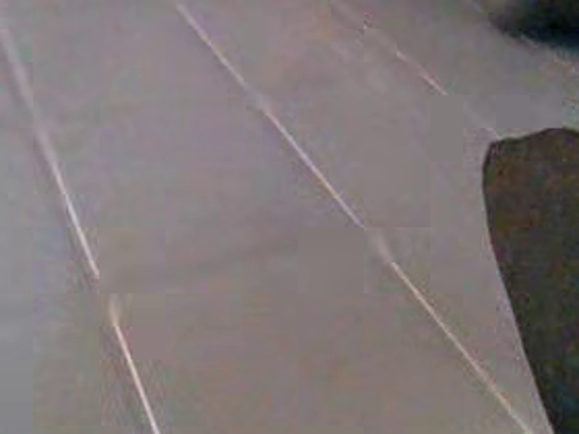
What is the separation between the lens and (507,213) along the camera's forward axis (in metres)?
0.102

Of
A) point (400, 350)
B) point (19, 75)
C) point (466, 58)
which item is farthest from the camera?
point (466, 58)

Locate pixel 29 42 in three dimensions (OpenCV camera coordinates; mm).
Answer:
(-123, -83, 379)

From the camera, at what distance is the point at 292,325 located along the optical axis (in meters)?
0.265

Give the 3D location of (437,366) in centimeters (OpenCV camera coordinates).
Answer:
(4.3, 4.4, 26.7)

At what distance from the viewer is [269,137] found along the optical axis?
0.356 m

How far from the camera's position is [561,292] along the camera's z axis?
3.53 inches

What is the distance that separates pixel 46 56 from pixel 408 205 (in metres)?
0.174

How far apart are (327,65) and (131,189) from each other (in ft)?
0.536

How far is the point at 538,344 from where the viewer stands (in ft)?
0.313

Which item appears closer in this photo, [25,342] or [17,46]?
[25,342]

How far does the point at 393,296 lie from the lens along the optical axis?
0.289 metres

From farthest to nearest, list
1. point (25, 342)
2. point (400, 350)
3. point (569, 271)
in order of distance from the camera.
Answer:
point (400, 350) > point (25, 342) > point (569, 271)

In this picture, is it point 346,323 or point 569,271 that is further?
point 346,323

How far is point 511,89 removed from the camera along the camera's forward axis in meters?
0.453

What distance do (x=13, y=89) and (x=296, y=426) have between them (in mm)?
192

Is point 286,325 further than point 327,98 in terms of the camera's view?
No

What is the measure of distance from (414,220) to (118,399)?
0.148 m

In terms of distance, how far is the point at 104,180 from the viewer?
0.987 feet

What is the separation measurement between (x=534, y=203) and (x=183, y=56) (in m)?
0.326

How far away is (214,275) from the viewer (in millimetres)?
274

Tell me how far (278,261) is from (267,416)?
6.7cm

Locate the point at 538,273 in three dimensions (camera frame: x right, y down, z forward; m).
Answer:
(0.026, 0.006, 0.095)
